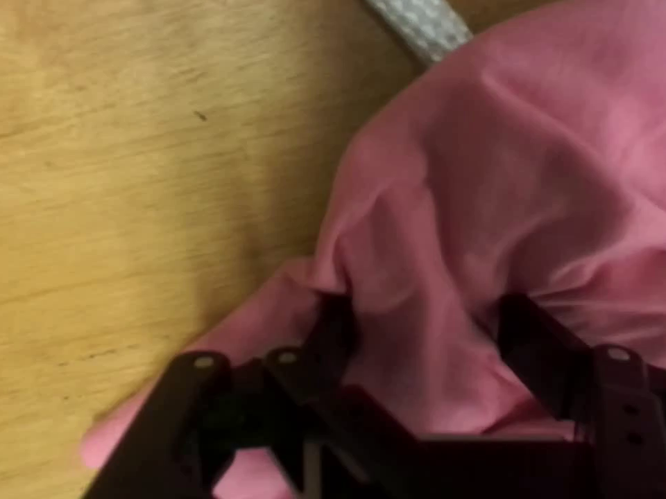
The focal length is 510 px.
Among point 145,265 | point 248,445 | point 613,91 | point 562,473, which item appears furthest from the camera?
point 145,265

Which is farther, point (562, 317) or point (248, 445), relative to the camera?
point (562, 317)

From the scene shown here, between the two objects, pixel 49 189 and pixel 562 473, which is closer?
pixel 562 473

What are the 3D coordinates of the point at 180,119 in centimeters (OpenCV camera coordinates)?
(-4.4, -3.7, 14.7)

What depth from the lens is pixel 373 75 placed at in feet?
0.478

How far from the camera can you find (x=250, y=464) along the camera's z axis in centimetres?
15.3

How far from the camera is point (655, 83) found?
0.137 meters

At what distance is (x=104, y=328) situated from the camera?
161 mm

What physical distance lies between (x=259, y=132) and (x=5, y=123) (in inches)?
2.83

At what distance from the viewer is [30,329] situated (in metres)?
0.161

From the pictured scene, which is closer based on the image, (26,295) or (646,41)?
(646,41)

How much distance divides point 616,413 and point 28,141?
0.161 metres

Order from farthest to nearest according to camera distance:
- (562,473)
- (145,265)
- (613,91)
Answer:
(145,265) > (613,91) > (562,473)

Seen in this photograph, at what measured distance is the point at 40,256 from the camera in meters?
0.155

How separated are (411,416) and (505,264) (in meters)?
0.052

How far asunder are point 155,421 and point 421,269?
7.9 centimetres

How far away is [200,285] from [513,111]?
104 mm

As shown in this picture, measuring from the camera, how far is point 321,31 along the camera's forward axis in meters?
0.142

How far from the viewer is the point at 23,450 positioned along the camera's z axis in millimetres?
172

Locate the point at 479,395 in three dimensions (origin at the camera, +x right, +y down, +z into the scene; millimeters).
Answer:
(43, 43, 149)

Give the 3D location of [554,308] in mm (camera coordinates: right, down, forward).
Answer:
(64, 17, 147)

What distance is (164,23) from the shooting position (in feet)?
0.460
